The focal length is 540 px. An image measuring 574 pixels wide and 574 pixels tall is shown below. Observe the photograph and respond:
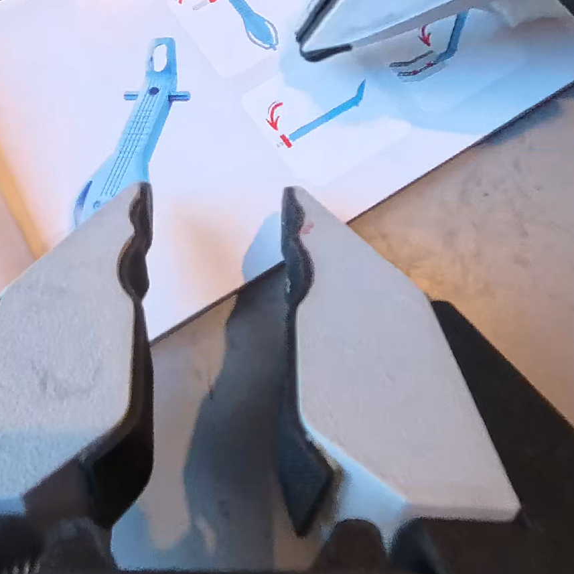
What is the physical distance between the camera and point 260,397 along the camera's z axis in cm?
15.7

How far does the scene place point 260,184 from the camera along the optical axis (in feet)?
0.554

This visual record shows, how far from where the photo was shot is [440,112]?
0.591 feet

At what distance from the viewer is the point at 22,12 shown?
6.86 inches

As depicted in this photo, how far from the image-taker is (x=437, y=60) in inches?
7.28

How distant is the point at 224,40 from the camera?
179 mm

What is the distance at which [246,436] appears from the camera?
0.155 metres

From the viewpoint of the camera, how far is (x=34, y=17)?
0.174 meters

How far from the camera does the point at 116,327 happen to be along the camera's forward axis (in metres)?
0.086
